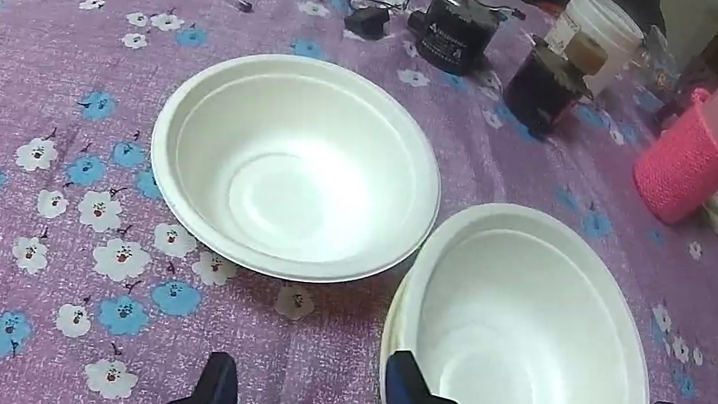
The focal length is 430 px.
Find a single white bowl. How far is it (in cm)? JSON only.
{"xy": [297, 170], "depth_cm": 23.2}
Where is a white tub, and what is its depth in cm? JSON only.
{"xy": [602, 34], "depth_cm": 29.8}
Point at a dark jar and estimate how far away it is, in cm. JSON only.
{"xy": [542, 90], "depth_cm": 29.0}
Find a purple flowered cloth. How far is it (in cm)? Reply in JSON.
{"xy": [17, 184], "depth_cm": 19.0}
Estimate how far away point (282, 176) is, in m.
0.23
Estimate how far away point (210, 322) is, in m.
0.18
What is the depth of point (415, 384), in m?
0.10
